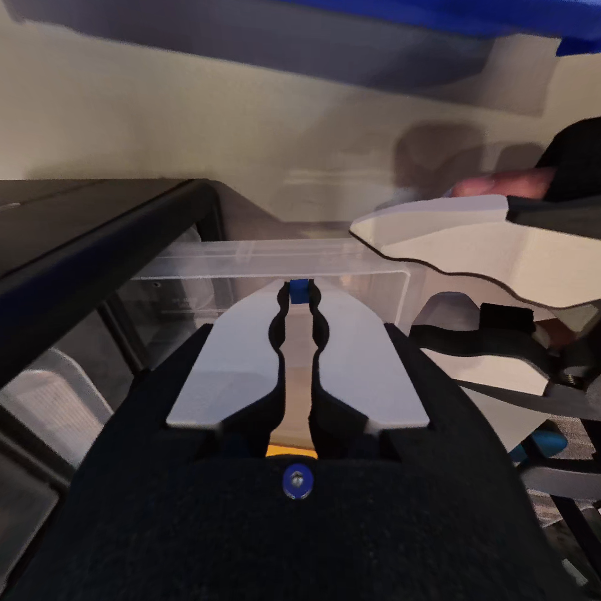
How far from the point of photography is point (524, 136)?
148mm

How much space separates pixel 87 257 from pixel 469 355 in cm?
15.9

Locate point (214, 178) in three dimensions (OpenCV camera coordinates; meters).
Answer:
(-0.058, -0.083, 0.177)

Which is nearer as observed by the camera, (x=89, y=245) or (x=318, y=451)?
(x=89, y=245)

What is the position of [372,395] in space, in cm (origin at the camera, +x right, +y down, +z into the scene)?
(1.9, 2.5, 6.9)

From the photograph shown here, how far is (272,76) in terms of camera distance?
0.14 metres

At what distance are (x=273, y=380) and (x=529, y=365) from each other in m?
0.11

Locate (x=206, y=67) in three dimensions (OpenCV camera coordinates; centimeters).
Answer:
(-5.2, -12.8, 14.3)

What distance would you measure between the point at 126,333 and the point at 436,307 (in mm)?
169

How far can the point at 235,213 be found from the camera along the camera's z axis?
190 mm

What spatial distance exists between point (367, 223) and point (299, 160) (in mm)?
85

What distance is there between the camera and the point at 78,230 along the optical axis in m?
0.10

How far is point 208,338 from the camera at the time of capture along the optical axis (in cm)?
8.8

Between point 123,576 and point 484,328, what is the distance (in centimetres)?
14.9

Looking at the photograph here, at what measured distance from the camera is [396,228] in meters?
0.10

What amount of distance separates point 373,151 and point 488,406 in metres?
0.31

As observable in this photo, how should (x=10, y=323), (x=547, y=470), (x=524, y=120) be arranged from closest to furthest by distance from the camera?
(x=10, y=323) < (x=524, y=120) < (x=547, y=470)

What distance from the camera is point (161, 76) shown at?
0.482 ft

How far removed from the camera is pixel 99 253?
87 mm

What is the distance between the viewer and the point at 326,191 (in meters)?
0.17

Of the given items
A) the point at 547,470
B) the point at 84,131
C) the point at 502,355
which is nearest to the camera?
the point at 502,355

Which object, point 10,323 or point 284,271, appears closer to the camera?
point 10,323
